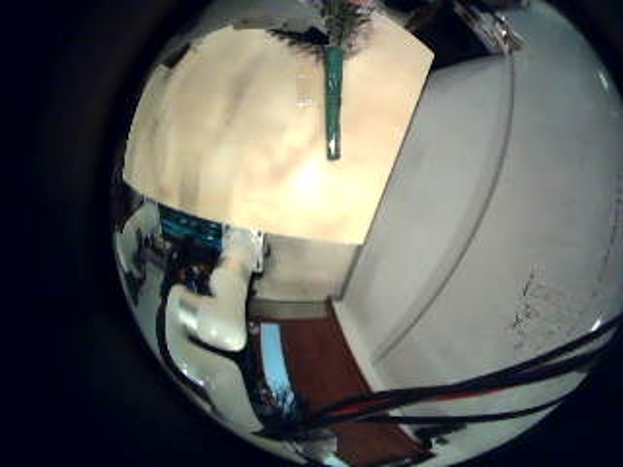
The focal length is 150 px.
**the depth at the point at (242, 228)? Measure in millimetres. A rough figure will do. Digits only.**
321

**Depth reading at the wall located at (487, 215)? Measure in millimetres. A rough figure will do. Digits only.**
554

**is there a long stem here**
Yes.

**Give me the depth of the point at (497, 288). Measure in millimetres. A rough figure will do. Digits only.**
430

